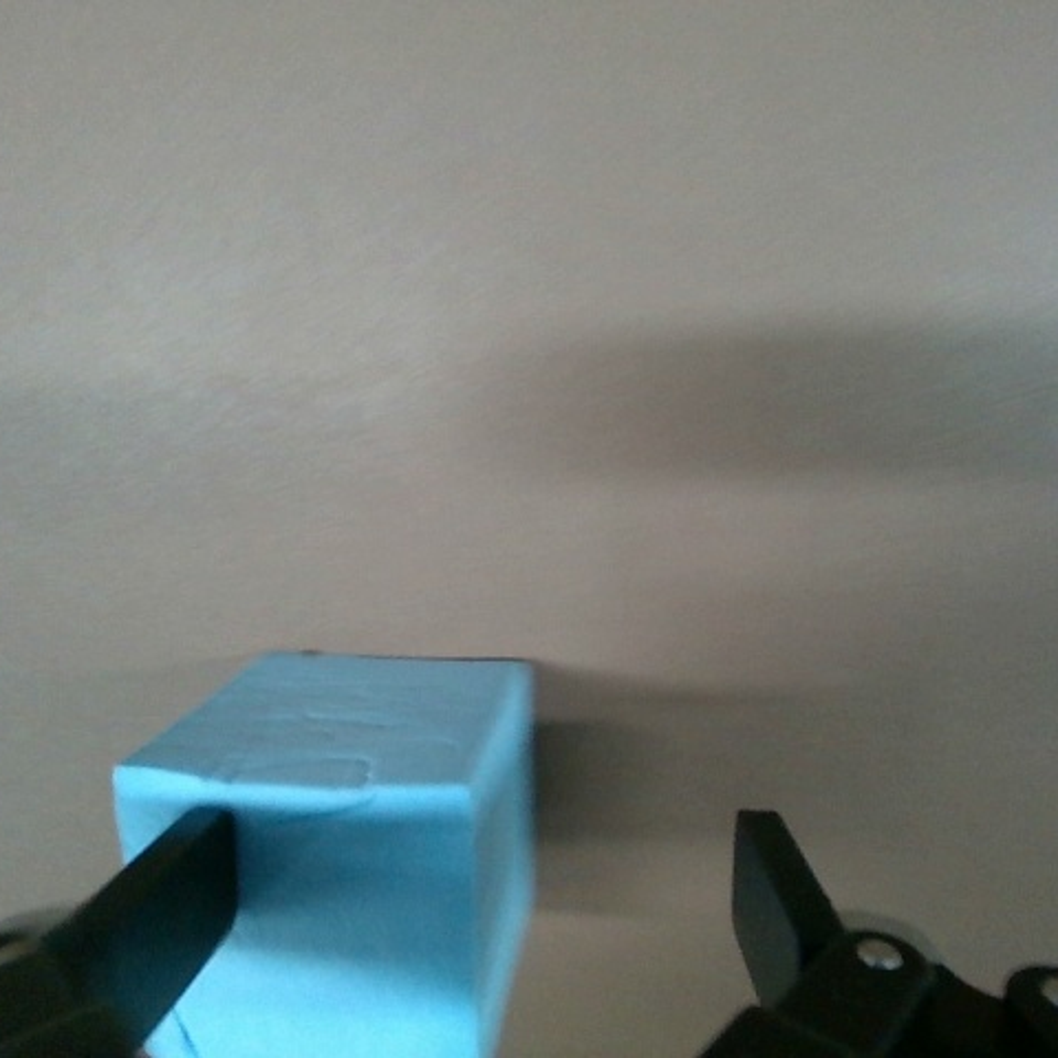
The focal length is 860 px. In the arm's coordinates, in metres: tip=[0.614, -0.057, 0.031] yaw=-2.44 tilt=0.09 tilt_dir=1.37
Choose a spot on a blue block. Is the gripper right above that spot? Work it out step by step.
Blue block: pixel (358, 851)
Going straight down, the gripper lands at: (484, 861)
Gap right in the picture ≈ -0.017 m
Gap up in the picture ≈ 0.016 m
Picture right, in the arm's axes = (cos(yaw), sin(yaw)) = (cos(-2.44), sin(-2.44)) = (-0.764, -0.645)
Picture up, in the arm's axes = (-sin(yaw), cos(yaw)) = (0.645, -0.764)
Move = gap right · picture right + gap up · picture up = -0.017 · (-0.764, -0.645) + 0.016 · (0.645, -0.764) = (0.023, -0.001) m
Target = tip + move = (0.614, -0.057) + (0.023, -0.001) = (0.637, -0.058) m
Length of the move = √(0.023² + (-0.001)²) = 0.023 m
Lined up (within 0.02 m)? 0.023 ≥ 0.02, so no
